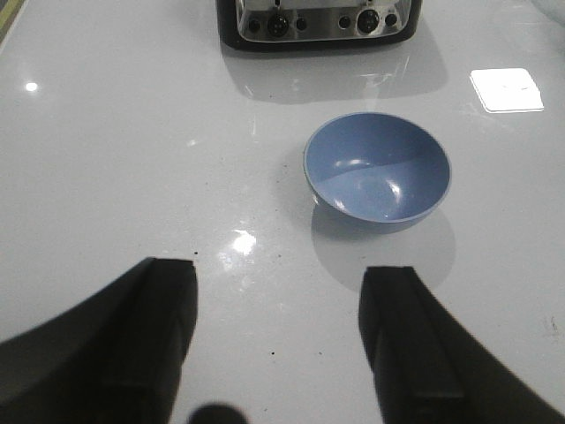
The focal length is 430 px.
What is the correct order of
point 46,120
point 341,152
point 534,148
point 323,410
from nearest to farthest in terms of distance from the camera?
1. point 323,410
2. point 341,152
3. point 534,148
4. point 46,120

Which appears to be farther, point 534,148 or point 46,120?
point 46,120

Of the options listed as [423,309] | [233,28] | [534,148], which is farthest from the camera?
[233,28]

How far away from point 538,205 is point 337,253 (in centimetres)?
21.1

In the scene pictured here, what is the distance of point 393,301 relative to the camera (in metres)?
0.10

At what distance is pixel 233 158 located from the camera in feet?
1.56

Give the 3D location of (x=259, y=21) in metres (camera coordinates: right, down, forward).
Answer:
(-0.030, -0.215, 0.547)

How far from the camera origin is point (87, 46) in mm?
604

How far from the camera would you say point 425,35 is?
0.62 meters

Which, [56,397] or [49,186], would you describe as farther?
[49,186]

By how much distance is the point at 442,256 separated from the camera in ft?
1.32

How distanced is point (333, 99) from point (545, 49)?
0.31 m

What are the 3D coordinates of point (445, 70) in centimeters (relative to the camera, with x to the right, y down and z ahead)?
(21.1, -15.9, 56.8)

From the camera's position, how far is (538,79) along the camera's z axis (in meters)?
0.56

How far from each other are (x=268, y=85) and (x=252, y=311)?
0.984ft

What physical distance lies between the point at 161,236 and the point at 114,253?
0.146ft

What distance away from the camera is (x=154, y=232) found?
41.7 cm

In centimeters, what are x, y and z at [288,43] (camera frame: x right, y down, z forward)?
(0.7, -19.4, 56.7)

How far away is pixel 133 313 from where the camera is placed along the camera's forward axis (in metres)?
0.09

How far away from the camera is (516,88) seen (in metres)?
0.54

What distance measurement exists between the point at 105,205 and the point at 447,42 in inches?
19.35

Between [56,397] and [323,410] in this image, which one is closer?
[56,397]

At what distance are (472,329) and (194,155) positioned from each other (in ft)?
1.05
